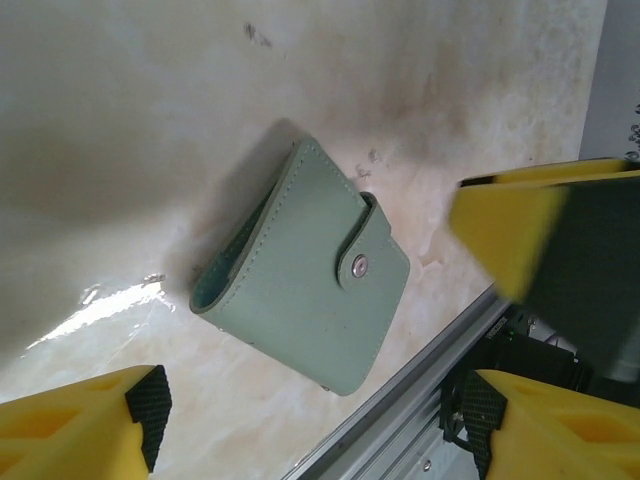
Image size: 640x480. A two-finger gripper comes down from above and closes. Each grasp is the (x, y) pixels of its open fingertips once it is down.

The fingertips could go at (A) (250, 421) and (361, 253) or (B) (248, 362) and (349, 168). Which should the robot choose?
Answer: B

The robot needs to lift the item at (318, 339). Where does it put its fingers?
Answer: [[262, 365], [365, 187]]

